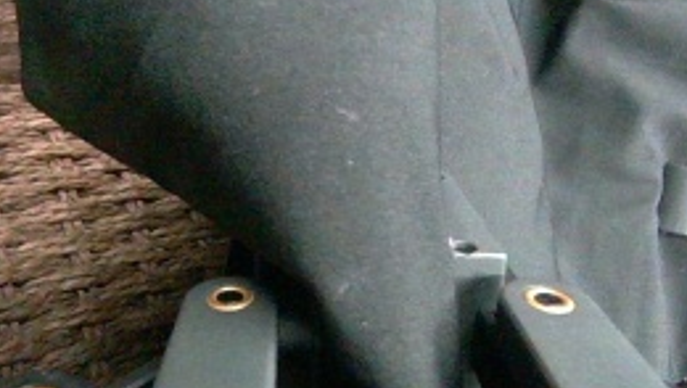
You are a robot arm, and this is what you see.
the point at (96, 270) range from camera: 8 in
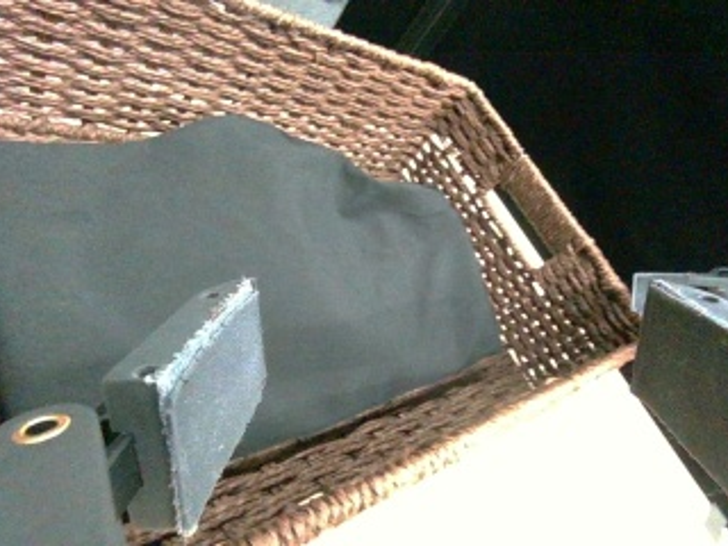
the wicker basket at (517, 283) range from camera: 16 in
